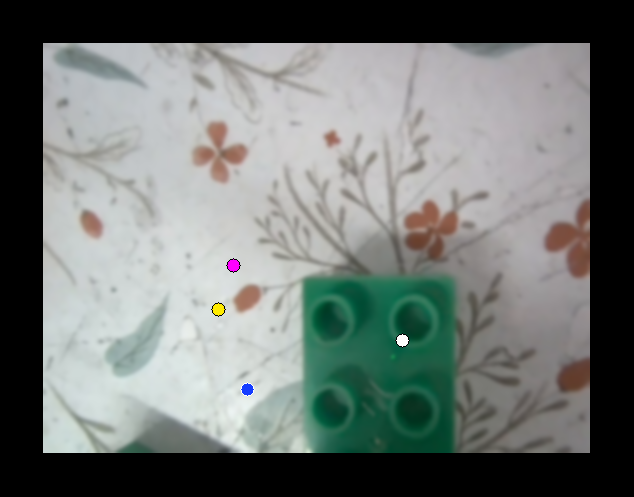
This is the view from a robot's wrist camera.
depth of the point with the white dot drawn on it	0.075m
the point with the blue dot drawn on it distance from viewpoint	0.111m
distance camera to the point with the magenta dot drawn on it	0.113m
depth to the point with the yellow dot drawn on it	0.114m
